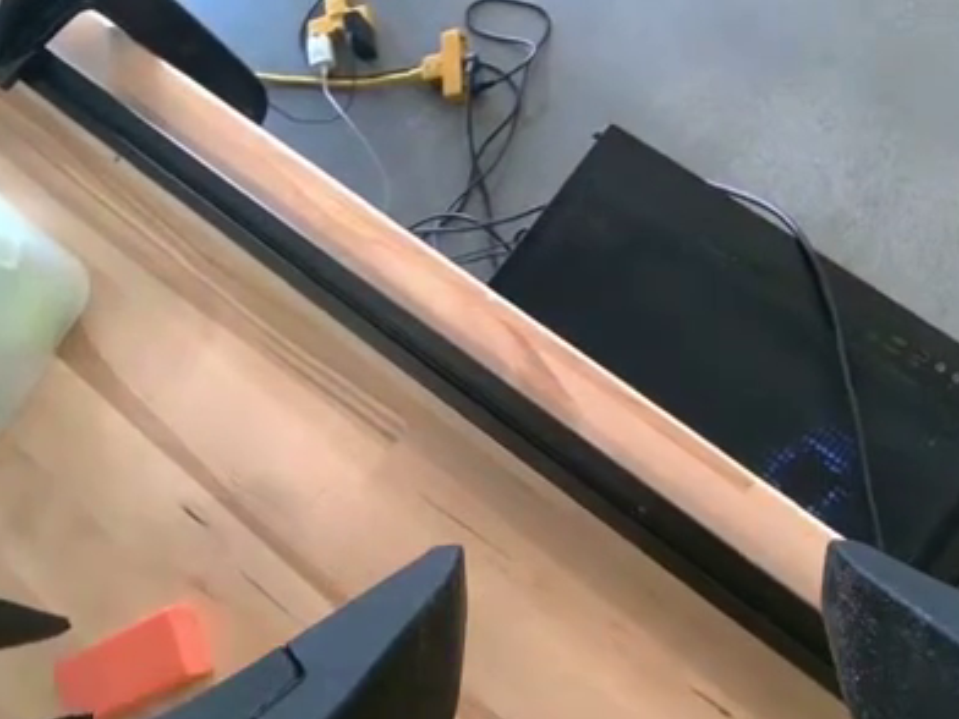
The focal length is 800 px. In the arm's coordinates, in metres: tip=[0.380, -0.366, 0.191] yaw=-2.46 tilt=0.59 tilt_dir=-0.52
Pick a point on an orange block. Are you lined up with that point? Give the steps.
Orange block: pixel (148, 659)
Going straight down, the gripper lands at: (728, 584)
Error right in the image ≈ -0.240 m
Error up in the image ≈ -0.032 m
Image right, in the arm's axes = (cos(yaw), sin(yaw)) = (cos(-2.46), sin(-2.46)) = (-0.777, -0.630)
Image up, in the arm's axes = (-sin(yaw), cos(yaw)) = (0.630, -0.777)
Move = error right × image right + error up × image up = -0.240 × (-0.777, -0.630) + (-0.032) × (0.630, -0.777) = (0.166, 0.176) m
New position = tip + move = (0.380, -0.366) + (0.166, 0.176) = (0.546, -0.190) m
Distance to move = √(0.166² + 0.176²) = 0.242 m
Lined up (within 0.02 m)? 0.242 ≥ 0.02, so no
